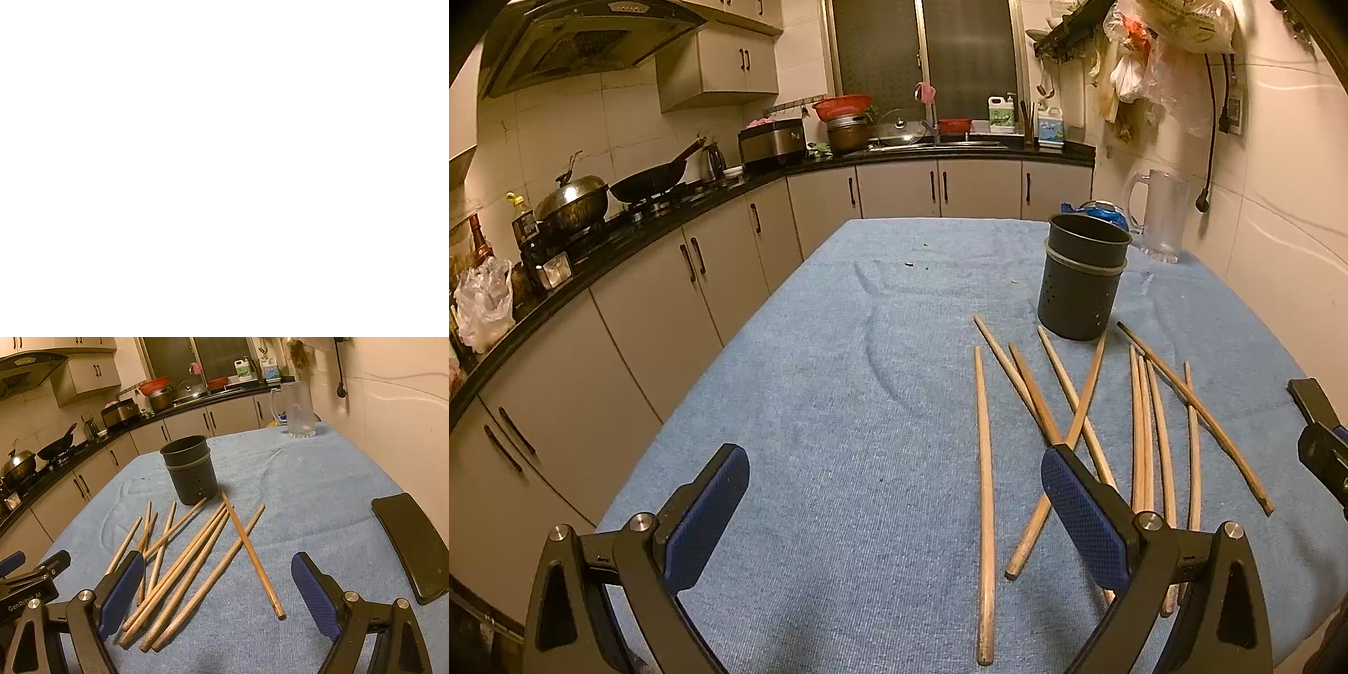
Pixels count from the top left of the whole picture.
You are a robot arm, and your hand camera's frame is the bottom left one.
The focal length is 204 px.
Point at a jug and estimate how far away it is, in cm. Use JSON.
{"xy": [299, 410], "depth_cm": 46.9}
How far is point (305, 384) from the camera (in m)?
0.428
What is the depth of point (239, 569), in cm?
21.5
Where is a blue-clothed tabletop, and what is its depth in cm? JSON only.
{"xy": [320, 499], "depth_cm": 27.4}
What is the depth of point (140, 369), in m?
1.775
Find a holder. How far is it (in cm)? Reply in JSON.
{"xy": [190, 475], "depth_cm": 32.1}
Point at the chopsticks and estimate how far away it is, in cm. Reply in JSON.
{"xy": [193, 571], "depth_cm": 22.1}
